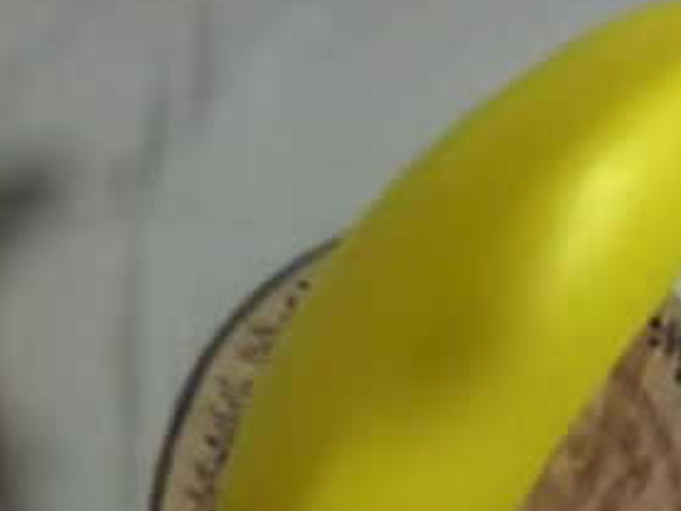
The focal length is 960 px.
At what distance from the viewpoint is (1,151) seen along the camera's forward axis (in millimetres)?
420

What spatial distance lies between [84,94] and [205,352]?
0.134 meters

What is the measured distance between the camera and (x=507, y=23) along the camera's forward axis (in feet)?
1.637

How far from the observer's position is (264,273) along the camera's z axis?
44.3 cm

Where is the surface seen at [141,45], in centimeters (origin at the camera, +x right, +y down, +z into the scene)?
(-9.5, -10.2, 44.5)

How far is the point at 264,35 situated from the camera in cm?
46.2

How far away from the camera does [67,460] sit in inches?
16.00

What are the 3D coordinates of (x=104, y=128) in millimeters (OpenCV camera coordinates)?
(-110, -60, 434)

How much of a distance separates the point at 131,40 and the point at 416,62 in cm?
14.4

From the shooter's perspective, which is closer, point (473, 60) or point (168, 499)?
point (168, 499)

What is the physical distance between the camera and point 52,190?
1.390 feet

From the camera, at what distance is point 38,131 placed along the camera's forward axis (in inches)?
16.77

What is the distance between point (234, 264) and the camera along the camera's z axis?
1.444 ft

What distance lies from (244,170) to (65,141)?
8.6cm

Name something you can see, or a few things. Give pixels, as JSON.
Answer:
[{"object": "yellow banana", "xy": [500, 347]}]

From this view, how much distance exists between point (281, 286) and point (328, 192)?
0.051m
